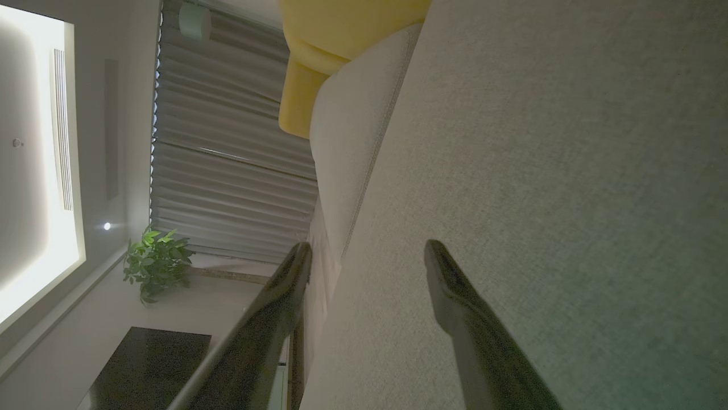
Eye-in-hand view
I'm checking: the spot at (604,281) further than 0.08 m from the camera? Yes
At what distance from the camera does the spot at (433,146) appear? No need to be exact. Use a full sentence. From the look of it, the spot at (433,146) is 0.2 m from the camera.
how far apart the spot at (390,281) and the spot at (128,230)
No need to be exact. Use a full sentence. In the real scene, the spot at (390,281) and the spot at (128,230) are separated by 4.6 m, point to point.
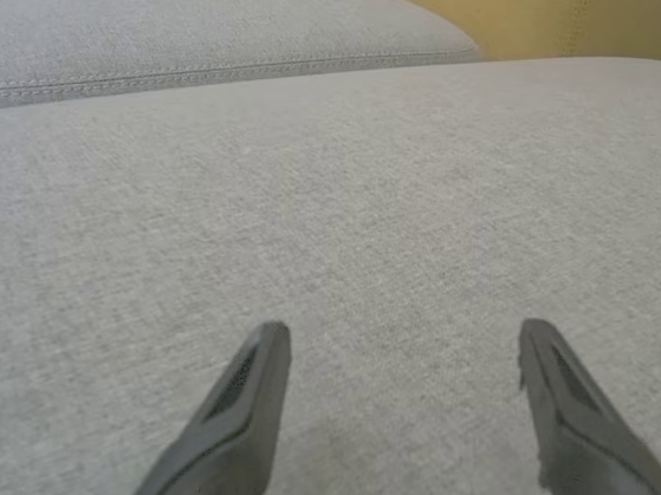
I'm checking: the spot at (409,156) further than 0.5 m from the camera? No
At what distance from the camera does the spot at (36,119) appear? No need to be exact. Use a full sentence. From the look of it, the spot at (36,119) is 0.2 m from the camera.
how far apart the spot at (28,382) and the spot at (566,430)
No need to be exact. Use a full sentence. In the real scene, the spot at (28,382) and the spot at (566,430) are separated by 0.1 m, point to point.
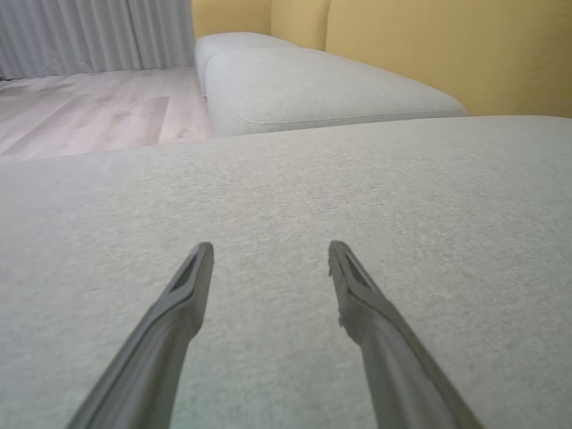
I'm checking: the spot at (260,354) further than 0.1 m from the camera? Yes
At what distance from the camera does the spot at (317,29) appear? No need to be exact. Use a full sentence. From the look of it, the spot at (317,29) is 1.5 m from the camera.
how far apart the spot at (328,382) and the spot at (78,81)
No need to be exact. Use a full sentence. In the real scene, the spot at (328,382) and the spot at (78,81) are separated by 3.4 m, point to point.
